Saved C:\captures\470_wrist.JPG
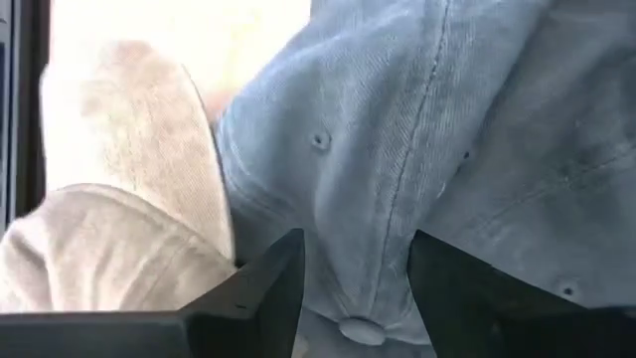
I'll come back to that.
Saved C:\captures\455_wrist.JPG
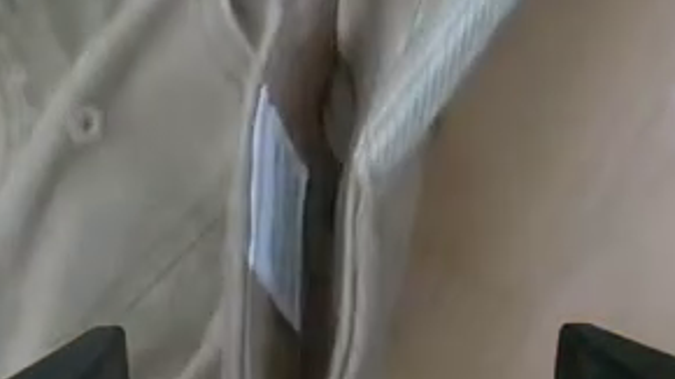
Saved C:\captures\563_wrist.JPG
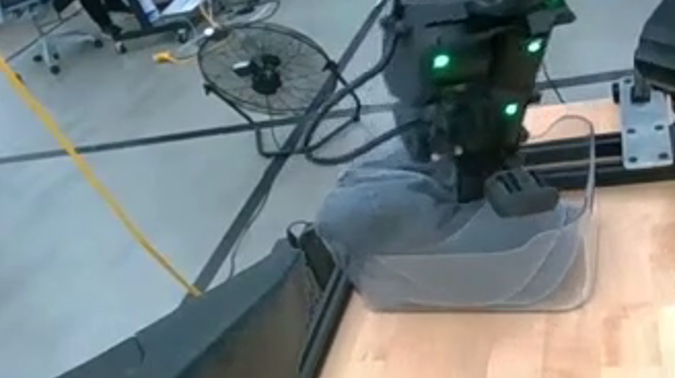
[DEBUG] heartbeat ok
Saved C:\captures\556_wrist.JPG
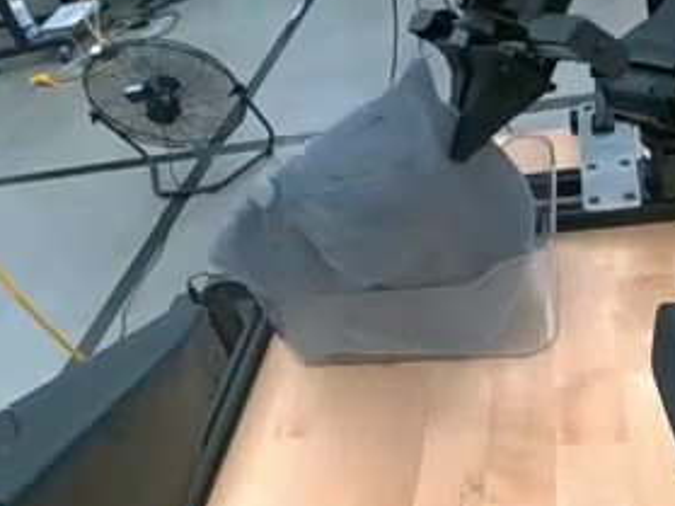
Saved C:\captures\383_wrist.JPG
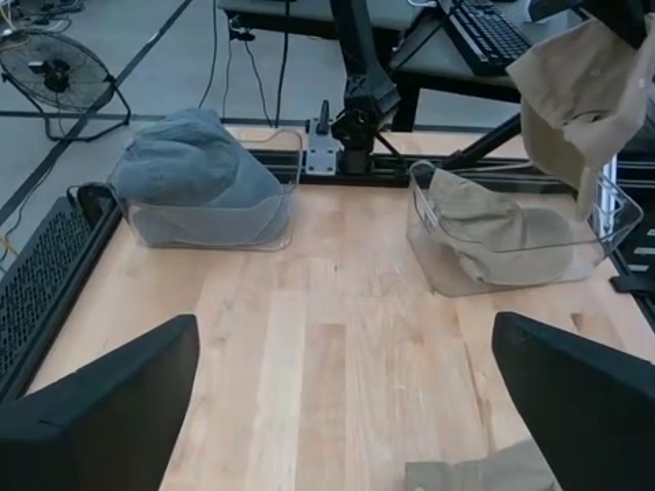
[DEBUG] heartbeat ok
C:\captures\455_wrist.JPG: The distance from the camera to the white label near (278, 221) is eleven centimetres.
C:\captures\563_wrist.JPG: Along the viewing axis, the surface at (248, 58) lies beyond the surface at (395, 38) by two hundred sixteen centimetres.
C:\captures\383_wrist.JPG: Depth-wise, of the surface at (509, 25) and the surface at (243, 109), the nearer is the surface at (509, 25).
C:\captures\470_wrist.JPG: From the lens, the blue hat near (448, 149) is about ten centimetres away.
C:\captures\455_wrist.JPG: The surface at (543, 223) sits fifteen centimetres from the camera.
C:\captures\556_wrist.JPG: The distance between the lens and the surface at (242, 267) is sixty centimetres.
